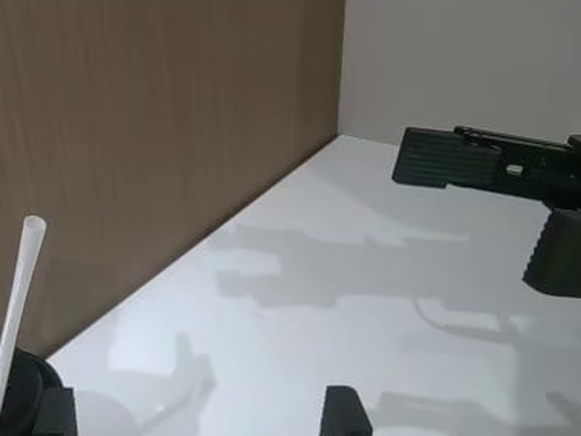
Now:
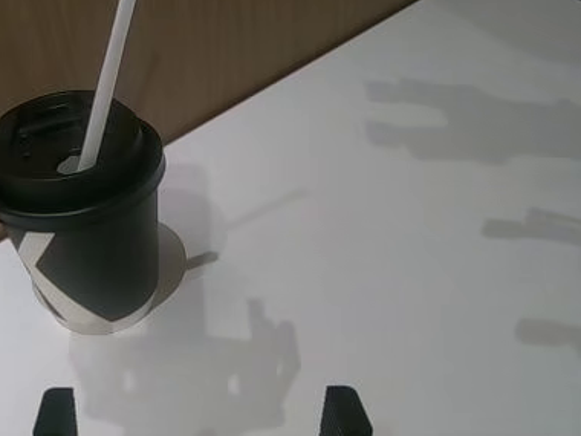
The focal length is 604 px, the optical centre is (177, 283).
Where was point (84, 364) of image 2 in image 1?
out of view
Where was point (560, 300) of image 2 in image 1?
out of view
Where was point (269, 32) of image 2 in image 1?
[162, 220]
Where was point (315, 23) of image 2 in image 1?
[204, 204]
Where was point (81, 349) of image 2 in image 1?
out of view
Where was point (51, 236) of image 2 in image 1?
out of view
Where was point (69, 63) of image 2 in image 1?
out of view
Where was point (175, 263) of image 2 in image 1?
out of view
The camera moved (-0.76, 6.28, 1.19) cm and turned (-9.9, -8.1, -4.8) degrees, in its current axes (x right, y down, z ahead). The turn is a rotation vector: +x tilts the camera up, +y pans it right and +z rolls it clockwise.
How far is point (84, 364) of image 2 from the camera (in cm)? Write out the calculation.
In image 1: out of view, so can't triangulate
Estimated depth ≈ 31.6 cm
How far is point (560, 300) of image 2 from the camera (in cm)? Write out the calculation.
In image 1: out of view, so can't triangulate
Estimated depth ≈ 32.1 cm
